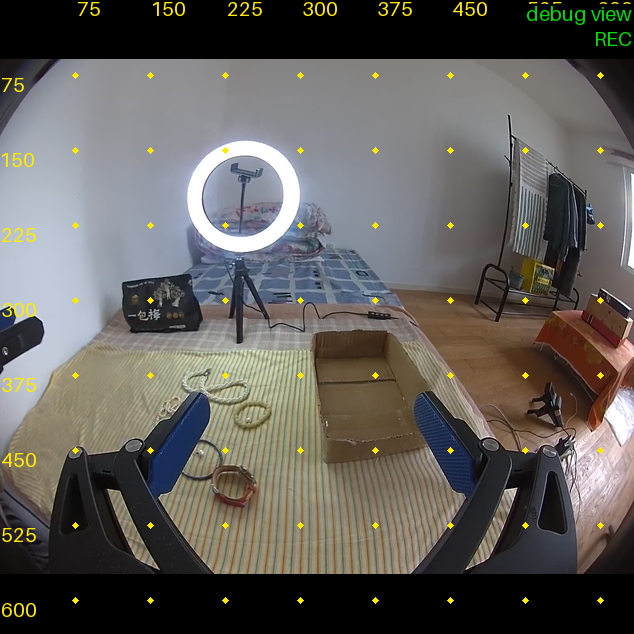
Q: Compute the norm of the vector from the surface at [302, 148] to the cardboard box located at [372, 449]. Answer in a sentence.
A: The actual distance between the surface at [302, 148] and the cardboard box located at [372, 449] is close to 178.8 cm.
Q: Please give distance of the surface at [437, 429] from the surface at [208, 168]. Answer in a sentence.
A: A straight line from the surface at [437, 429] to the surface at [208, 168] would be 57.6 cm long.
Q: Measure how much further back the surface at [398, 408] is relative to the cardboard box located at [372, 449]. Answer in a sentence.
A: Relative to the camera, the surface at [398, 408] is deeper than the cardboard box located at [372, 449] by 10.6 cm.
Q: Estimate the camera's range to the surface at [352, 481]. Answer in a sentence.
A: From the look of it, the surface at [352, 481] is 27.0 cm from the camera.
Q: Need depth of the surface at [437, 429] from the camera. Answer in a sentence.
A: From the lens, the surface at [437, 429] is about 8.0 cm away.
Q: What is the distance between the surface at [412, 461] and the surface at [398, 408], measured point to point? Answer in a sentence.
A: The segment joining the surface at [412, 461] and the surface at [398, 408] has a length of 10.7 cm.
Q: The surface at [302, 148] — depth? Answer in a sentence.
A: From where the picture was taken, the surface at [302, 148] is about 139.8 cm away.
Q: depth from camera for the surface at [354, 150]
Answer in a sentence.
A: Along the camera's viewing axis, the surface at [354, 150] is 140.3 cm out.
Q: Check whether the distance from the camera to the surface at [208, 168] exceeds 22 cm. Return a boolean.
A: true
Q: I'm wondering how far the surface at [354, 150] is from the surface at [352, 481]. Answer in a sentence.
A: The surface at [352, 481] and the surface at [354, 150] sit about 184.2 cm from each other.
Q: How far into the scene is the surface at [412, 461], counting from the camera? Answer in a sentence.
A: The distance between the lens and the surface at [412, 461] is 29.2 cm.
